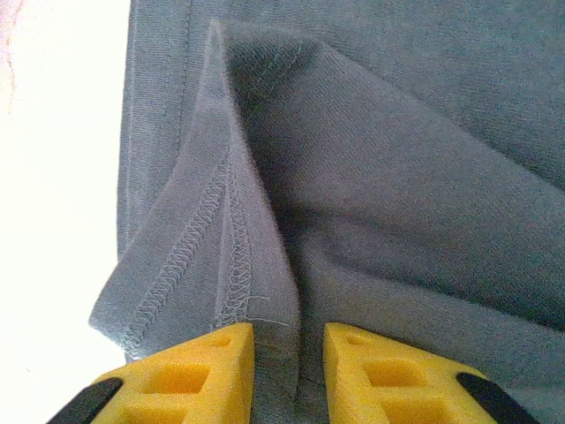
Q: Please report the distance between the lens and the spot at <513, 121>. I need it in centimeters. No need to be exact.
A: 8 centimeters
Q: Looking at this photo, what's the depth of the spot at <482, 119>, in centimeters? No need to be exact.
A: 8 centimeters
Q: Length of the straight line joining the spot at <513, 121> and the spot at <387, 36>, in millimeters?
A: 36 millimeters
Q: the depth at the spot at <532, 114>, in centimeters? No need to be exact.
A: 8 centimeters
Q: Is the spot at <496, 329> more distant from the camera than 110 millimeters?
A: No
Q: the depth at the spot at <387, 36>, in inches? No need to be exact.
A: 3 inches
